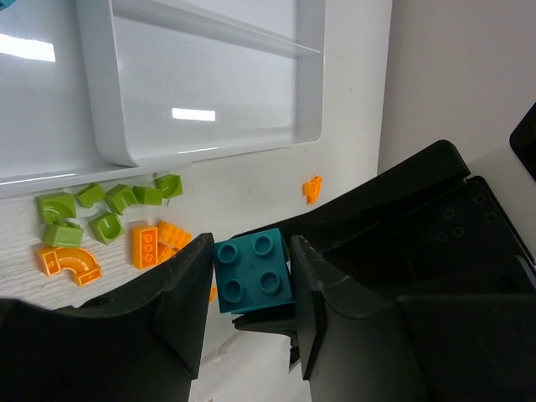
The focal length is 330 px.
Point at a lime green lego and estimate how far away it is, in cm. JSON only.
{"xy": [56, 207], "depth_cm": 19.9}
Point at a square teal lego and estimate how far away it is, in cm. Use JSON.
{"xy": [249, 263], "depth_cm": 14.3}
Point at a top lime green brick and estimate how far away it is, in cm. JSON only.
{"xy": [170, 183], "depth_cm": 26.5}
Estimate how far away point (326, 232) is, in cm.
17.7
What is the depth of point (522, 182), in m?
0.15
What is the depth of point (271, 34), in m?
0.35
